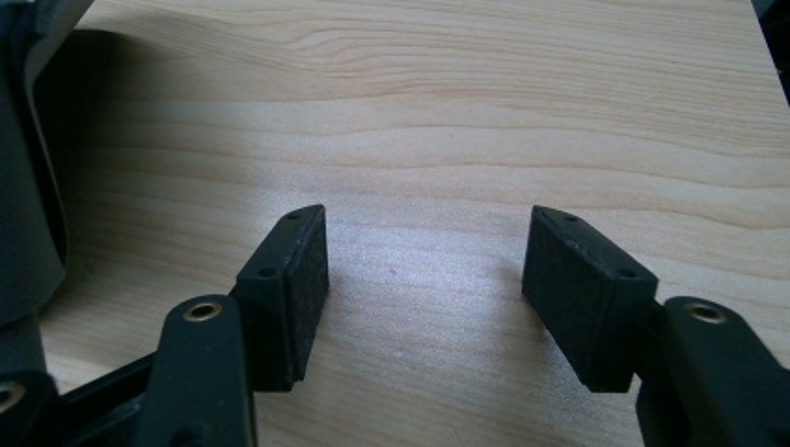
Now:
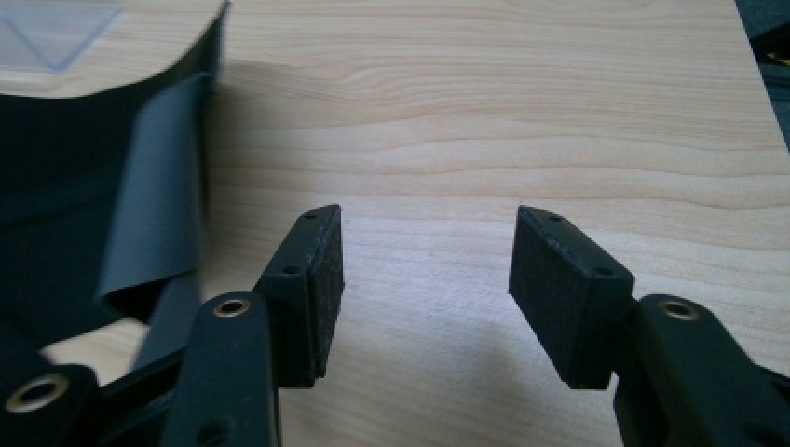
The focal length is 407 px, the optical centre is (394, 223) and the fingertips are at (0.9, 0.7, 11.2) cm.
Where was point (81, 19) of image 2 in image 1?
out of view
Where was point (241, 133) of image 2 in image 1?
[159, 103]
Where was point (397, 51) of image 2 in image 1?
[363, 13]
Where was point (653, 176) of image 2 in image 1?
[660, 182]
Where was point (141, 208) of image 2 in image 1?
out of view
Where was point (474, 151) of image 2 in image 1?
[451, 142]
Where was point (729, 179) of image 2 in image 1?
[746, 191]
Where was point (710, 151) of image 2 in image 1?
[724, 156]
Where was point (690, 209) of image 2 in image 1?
[703, 226]
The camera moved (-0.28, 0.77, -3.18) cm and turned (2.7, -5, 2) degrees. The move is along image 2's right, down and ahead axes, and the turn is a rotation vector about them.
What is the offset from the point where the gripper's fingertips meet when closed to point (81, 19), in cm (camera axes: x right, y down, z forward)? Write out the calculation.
Match in image 1: out of view, so can't triangulate
Estimated depth ~ 23.1 cm
Right of the camera ~ -18.0 cm
Down from the camera ~ -11.7 cm
Offset = (right, down, depth) - fingertips = (-18.0, -11.7, 23.1) - (0.9, 0.7, 11.2) = (-18.9, -12.4, 11.9) cm
Is that point where the fingertips would close? no
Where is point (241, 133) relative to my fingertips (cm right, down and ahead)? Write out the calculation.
Match in image 1: (159, 103)
Lens distortion: small
Corrected for the turn = (159, 103) rotated by (-2.7, 5, -2) degrees = (203, 136)
Disparity in x = 203 - 241 = -38 px
Pixels from centre = 203 - 394 = -191 px
Depth = (focal length * move right - pixels from centre * move ahead) / disparity = (407 * (-0.28) - (-191) * (-3.18)) / (-38) = (-113.96 - 607.38) / (-38) = -721.34 / (-38) = 19.0 cm
Right of the camera = (x - centre x) * depth / focal length = (241 - 394) * 19.0 / 407 = -7.1 cm
Down from the camera = (y - centre y) * depth / focal length = (133 - 223) * 19.0 / 407 = -4.2 cm
Offset = (right, down, depth) - fingertips = (-7.1, -4.2, 19.0) - (0.9, 0.7, 11.2) = (-8.0, -4.9, 7.8) cm
Is that point where the fingertips would close? no
